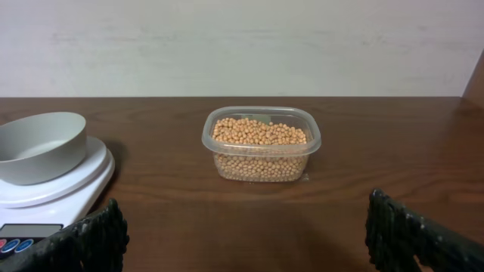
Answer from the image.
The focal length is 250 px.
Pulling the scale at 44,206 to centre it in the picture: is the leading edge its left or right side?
right
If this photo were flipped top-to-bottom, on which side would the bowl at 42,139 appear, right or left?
left
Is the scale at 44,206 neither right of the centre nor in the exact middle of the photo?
yes
